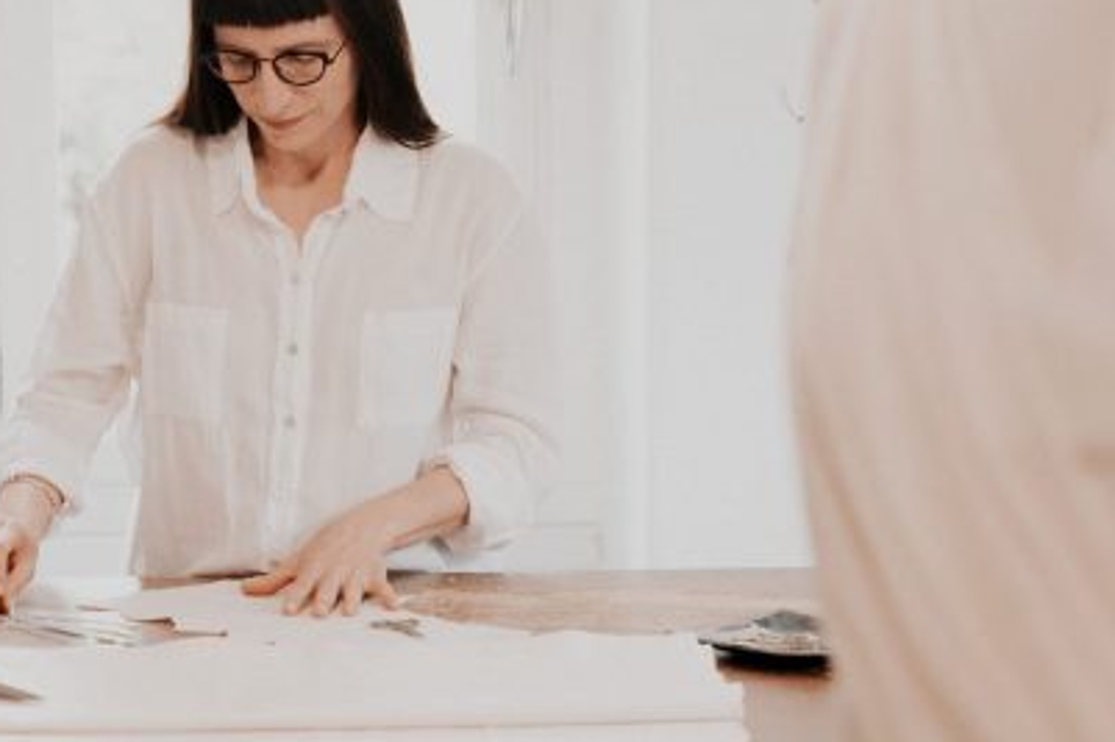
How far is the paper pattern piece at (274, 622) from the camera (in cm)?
176.0
